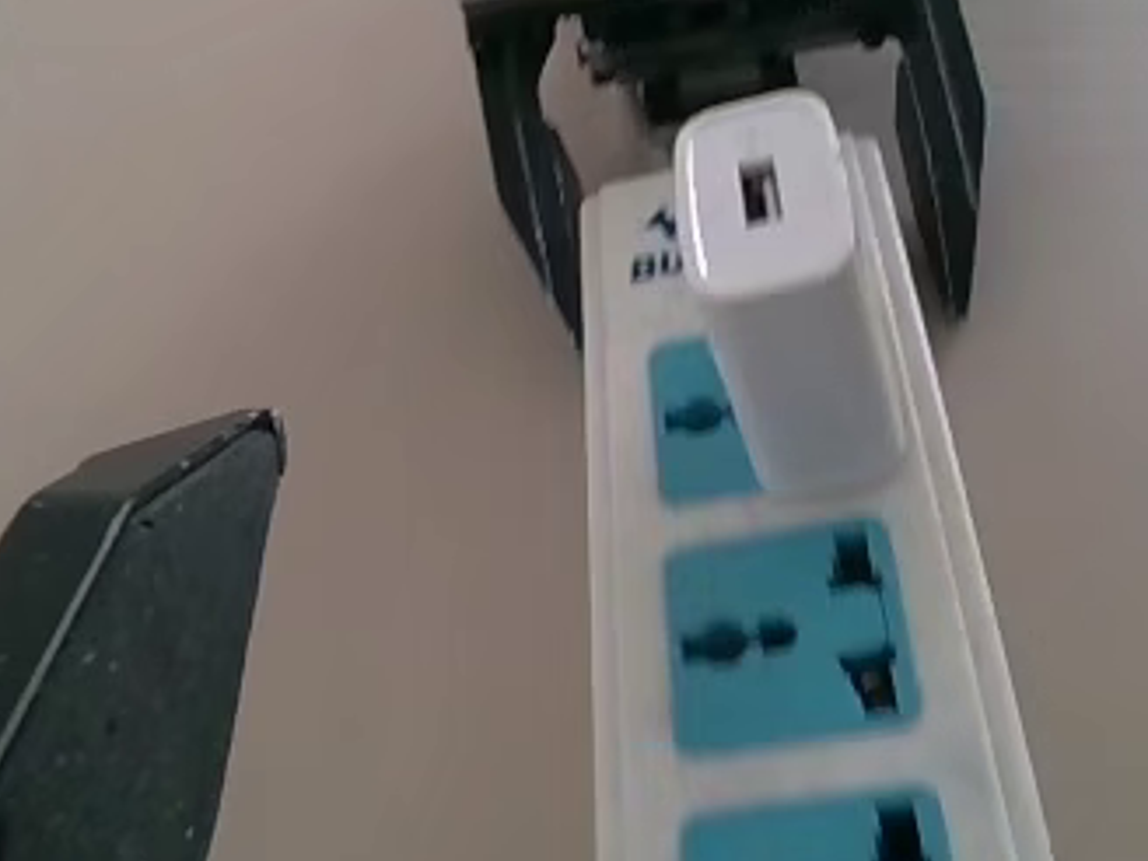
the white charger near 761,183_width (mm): 21
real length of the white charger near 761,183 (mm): 59
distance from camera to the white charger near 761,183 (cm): 19.1
